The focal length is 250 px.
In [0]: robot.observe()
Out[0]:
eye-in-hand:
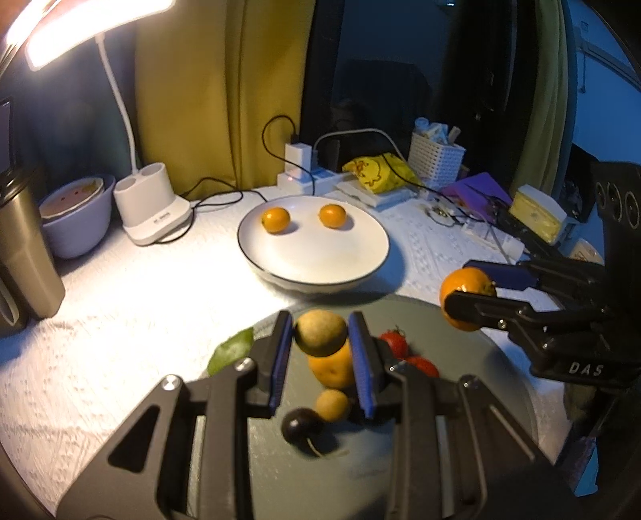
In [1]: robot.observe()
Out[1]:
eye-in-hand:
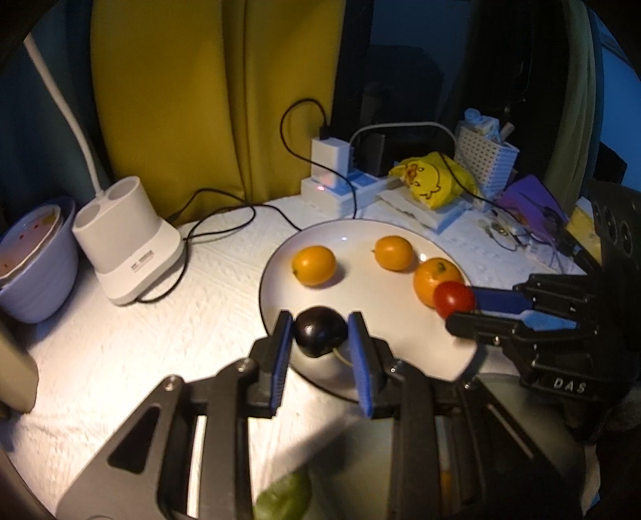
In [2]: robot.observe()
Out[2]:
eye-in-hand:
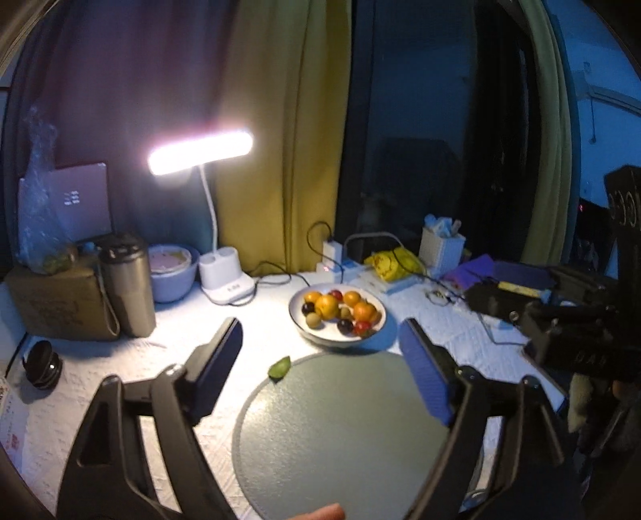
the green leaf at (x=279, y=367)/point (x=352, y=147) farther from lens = point (x=352, y=147)
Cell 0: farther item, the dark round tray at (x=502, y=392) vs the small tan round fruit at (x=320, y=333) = dark round tray
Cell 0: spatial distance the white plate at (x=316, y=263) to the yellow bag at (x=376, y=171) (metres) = 0.218
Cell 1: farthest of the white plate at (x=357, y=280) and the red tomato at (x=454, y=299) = white plate
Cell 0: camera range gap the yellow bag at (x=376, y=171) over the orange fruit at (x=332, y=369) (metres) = 0.241
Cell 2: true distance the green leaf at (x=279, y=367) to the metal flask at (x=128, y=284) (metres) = 0.258
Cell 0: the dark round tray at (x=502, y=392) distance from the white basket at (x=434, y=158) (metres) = 0.442
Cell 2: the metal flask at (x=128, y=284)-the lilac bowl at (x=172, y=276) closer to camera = metal flask
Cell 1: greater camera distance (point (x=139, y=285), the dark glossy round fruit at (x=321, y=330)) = point (x=139, y=285)
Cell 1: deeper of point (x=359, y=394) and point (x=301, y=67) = point (x=301, y=67)
